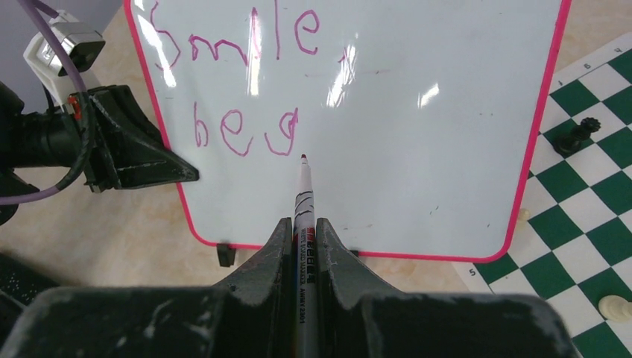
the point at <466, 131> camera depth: 26.7 centimeters
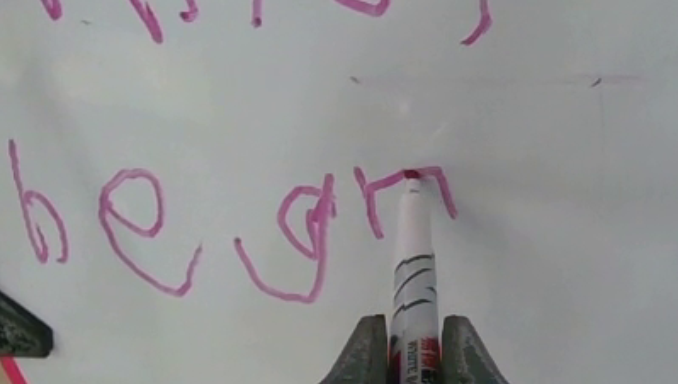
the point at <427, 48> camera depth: 18.3 centimeters
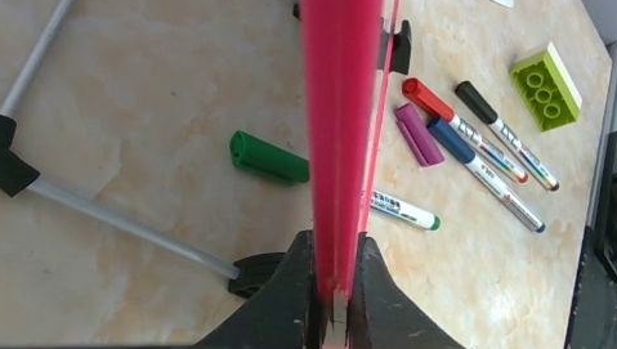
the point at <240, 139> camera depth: 23.7 centimeters
